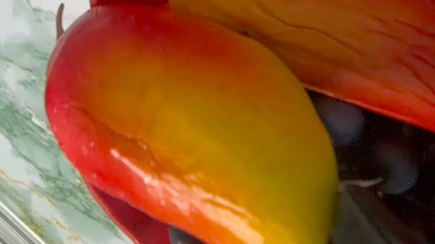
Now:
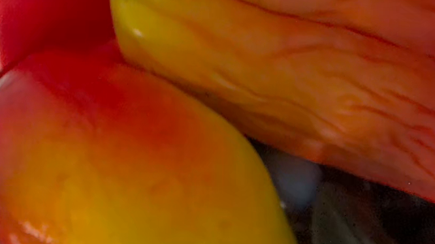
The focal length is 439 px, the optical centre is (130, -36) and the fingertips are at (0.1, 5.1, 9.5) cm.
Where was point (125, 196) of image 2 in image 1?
[198, 93]
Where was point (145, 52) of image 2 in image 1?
out of view
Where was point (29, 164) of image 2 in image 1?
[113, 80]
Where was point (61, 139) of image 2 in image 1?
[138, 59]
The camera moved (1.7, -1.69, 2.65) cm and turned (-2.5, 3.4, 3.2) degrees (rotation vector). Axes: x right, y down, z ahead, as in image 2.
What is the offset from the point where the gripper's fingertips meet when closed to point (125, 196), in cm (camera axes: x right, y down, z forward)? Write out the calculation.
Same point in image 1: (198, 93)
Lens distortion: small
Corrected for the turn = (198, 93) rotated by (2.5, -3.4, -3.2) degrees = (177, 68)
Parallax in y = 68 - 196 = -128 px
Pixels from centre = 68 - (-36) = 104 px
Depth = (focal length · move down - pixels from centre · move ahead) / parallax = (439 · (-1.69) - 104 · 2.65) / (-128) = (-741.91 - 275.6) / (-128) = -1017.51 / (-128) = 7.9 cm
Right of the camera ≈ -0.1 cm
Down from the camera ≈ 3.9 cm
From the fingertips = (right, down, depth) - fingertips = (-0.1, 3.9, 7.9) - (0.1, 5.1, 9.5) = (-0.2, -1.2, -1.6) cm
Would the fingertips close on that exact spot? maybe
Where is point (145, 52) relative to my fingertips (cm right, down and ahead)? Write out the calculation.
Same point in image 1: out of view, so can't triangulate
Depth ≈ 9.9 cm
Right of the camera = (x - centre x) · depth / focal length = (145 - 130) · 9.9 / 439 = 0.3 cm
Down from the camera = (y - centre y) · depth / focal length = (52 - (-36)) · 9.9 / 439 = 2.0 cm
From the fingertips = (right, down, depth) - fingertips = (0.3, 2.0, 9.9) - (0.1, 5.1, 9.5) = (0.2, -3.1, 0.4) cm
Would the fingertips close on that exact spot? no
